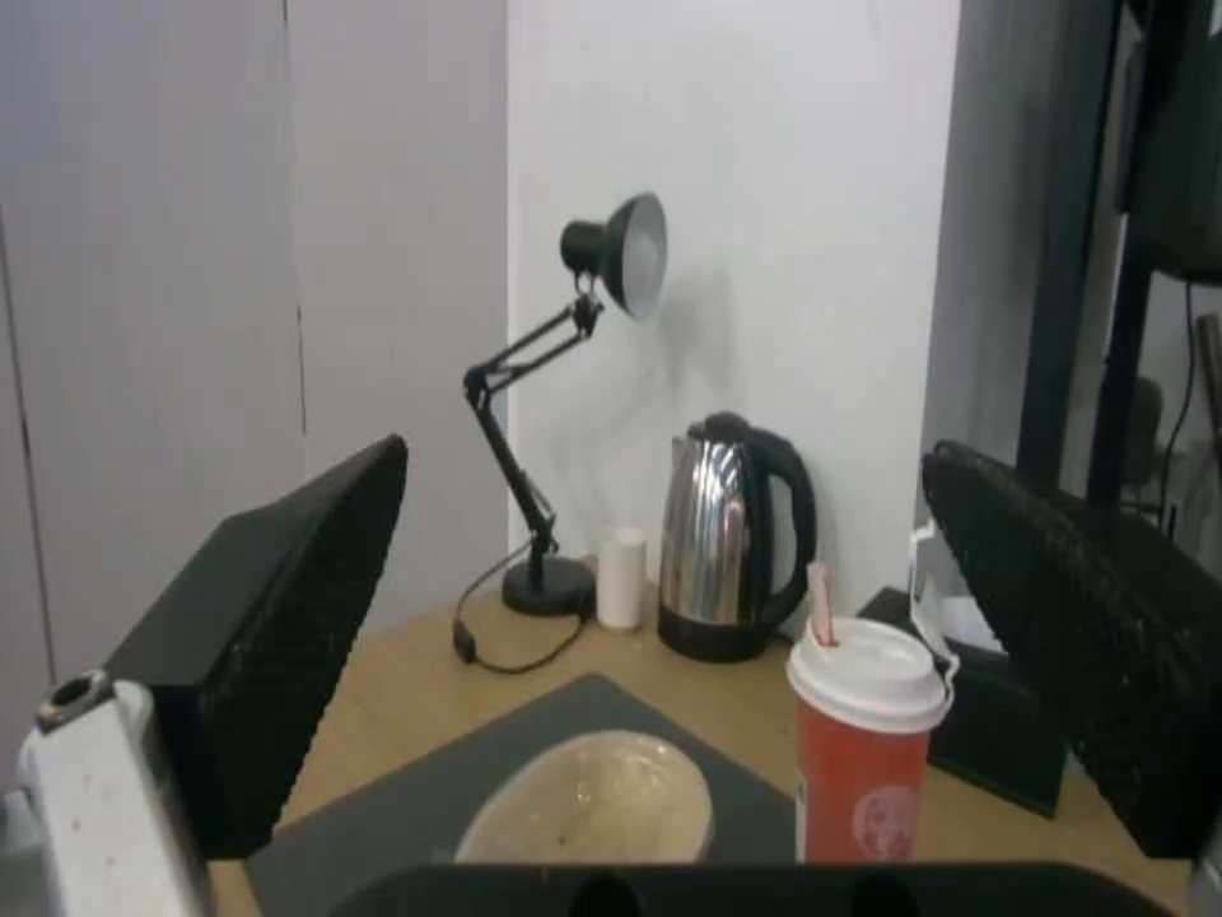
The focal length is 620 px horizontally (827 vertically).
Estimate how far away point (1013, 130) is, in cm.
76.8
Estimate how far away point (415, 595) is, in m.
1.260
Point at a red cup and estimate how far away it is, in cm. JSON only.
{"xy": [872, 692], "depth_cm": 33.9}
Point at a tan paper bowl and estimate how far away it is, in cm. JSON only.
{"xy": [605, 797], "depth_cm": 49.7}
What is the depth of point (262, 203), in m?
0.992
